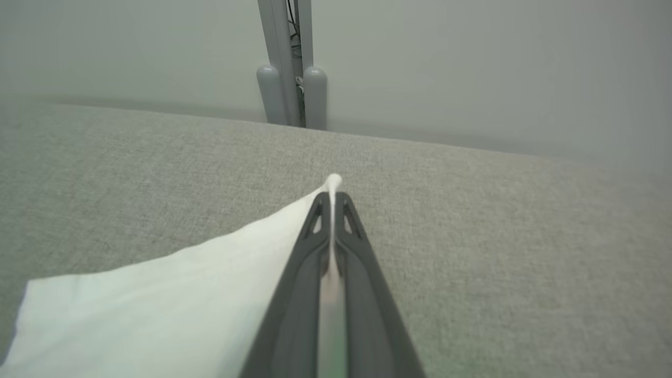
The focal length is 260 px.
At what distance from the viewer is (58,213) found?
149 mm

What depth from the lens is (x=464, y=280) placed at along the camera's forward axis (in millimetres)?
122

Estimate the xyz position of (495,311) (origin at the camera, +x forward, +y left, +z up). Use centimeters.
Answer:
(11.3, -7.2, -5.5)

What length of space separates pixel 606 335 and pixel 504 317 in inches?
2.01

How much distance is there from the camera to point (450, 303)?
0.12 meters

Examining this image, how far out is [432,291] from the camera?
4.66 inches

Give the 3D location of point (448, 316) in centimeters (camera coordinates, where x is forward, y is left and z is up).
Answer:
(11.2, -5.0, -5.7)

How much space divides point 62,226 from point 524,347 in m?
0.24

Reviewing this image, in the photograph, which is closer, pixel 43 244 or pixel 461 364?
pixel 461 364

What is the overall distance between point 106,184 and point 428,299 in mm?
194

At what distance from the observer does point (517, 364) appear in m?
0.10

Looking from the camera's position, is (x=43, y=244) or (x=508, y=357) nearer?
(x=508, y=357)

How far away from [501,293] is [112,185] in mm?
222

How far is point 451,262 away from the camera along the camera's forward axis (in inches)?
5.01

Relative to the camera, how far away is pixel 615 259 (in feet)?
0.45

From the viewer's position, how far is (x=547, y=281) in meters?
0.12

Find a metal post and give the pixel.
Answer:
[287,69]
